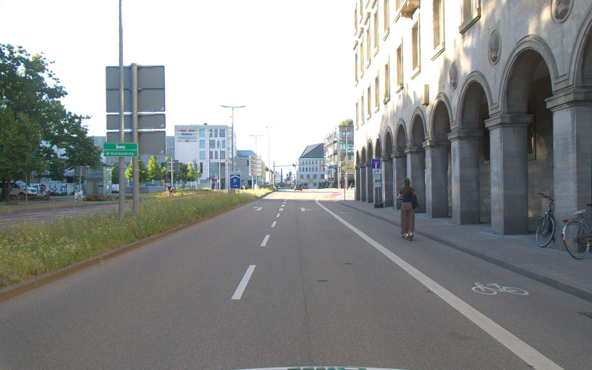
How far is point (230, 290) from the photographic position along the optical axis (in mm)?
7232

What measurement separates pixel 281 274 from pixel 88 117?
4992 centimetres

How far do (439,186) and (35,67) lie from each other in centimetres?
4327

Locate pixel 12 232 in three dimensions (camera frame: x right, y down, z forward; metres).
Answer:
(-6.31, 1.06, 10.88)

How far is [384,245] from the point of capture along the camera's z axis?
1313 cm

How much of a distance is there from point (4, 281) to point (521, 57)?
12.5 m

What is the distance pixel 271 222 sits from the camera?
2094 cm

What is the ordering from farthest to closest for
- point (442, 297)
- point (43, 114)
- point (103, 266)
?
point (43, 114)
point (103, 266)
point (442, 297)

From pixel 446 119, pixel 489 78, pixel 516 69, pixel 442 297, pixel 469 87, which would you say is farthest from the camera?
pixel 446 119

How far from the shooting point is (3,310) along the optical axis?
589cm

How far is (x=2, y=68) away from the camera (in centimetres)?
4703

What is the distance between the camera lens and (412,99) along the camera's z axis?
2466cm

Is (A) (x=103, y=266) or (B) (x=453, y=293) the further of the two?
(A) (x=103, y=266)

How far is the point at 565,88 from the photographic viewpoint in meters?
10.8

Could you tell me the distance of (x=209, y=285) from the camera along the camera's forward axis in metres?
7.61

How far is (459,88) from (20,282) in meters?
15.0

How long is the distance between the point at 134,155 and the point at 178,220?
114 inches

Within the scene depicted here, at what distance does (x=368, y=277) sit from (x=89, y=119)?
166 feet

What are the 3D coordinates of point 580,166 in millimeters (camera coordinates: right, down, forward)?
(5819, -315, 10362)

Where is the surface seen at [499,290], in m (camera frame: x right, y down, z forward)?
(2.94, 1.54, 7.40)

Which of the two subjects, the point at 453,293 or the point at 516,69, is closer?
the point at 453,293

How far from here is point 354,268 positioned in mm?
9457
